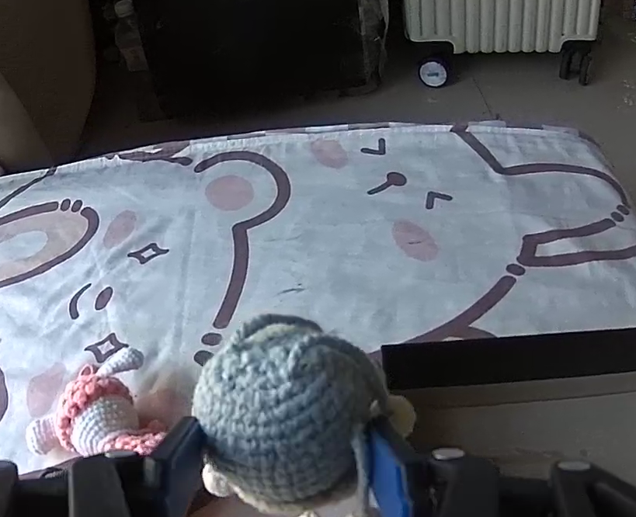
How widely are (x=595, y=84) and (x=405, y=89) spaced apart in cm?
35.3

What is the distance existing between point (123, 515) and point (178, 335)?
34.9 centimetres

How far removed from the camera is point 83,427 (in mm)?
315

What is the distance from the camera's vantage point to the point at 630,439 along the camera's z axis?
31.1cm

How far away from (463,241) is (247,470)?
14.00 inches

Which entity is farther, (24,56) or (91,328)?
(24,56)

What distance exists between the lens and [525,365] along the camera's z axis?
12.35 inches

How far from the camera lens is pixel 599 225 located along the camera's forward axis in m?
0.446

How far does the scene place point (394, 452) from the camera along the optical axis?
0.105m

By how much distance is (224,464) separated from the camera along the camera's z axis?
125 millimetres

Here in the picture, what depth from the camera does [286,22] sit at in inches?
32.82

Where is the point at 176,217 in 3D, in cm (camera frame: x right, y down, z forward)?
(-12.6, -3.7, 50.9)

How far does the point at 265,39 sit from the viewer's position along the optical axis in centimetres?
84.9

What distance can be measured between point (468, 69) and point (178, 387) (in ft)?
2.697

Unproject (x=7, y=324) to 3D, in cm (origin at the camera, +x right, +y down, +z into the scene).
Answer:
(-26.5, 5.4, 44.2)

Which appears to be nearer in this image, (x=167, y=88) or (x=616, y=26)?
(x=167, y=88)

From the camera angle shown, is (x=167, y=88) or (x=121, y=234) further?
(x=167, y=88)

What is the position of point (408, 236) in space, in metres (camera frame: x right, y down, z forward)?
(0.072, -0.018, 0.459)

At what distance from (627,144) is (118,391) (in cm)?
81.2

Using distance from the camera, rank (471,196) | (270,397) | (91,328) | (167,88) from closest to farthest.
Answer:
1. (270,397)
2. (91,328)
3. (471,196)
4. (167,88)

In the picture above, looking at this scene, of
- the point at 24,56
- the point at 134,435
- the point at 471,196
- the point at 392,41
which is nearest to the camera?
the point at 134,435

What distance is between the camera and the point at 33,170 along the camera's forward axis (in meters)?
0.654

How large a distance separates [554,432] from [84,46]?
36.00 inches
